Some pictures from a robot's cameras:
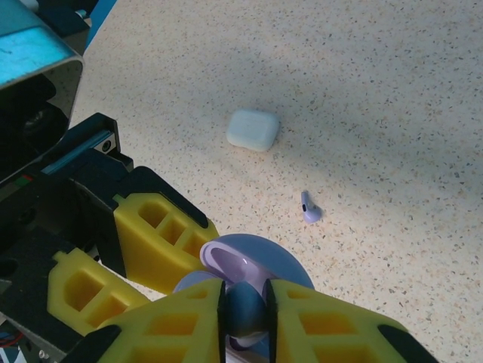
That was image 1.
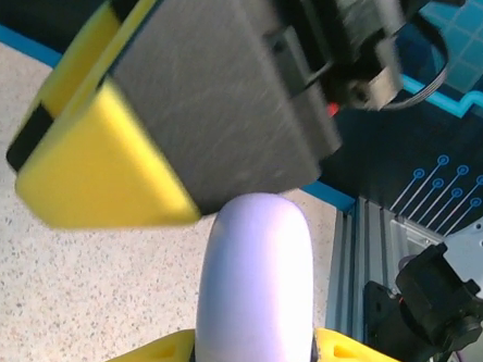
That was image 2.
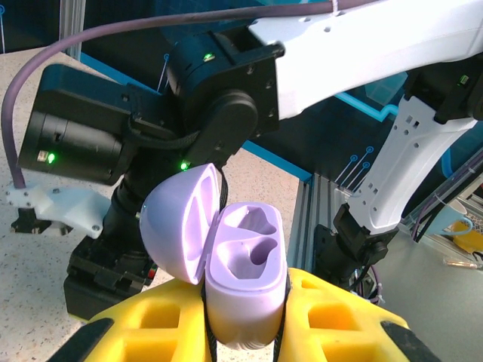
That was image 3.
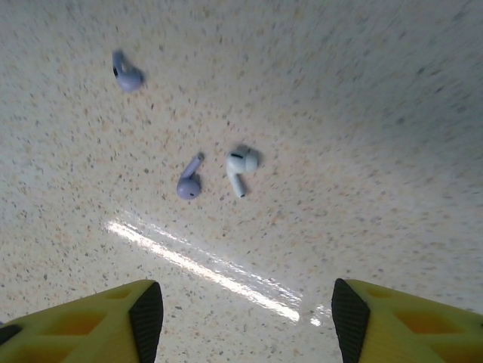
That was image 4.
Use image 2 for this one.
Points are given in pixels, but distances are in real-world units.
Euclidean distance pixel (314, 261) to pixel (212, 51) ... 51.0 cm
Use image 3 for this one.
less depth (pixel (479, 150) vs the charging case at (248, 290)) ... the charging case at (248, 290)
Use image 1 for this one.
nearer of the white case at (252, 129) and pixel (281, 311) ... pixel (281, 311)
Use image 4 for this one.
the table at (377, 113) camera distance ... 19.0 cm
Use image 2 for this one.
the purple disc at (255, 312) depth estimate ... 6.4 cm
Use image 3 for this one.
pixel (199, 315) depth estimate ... 6.9 cm
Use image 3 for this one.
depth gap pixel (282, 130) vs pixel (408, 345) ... 69.9 cm
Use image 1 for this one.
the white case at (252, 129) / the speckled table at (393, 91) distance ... 14.6 cm
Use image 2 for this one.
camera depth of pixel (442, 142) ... 66.7 cm
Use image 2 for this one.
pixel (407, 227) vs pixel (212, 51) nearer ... pixel (212, 51)
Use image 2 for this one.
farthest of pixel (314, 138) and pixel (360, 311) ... pixel (360, 311)
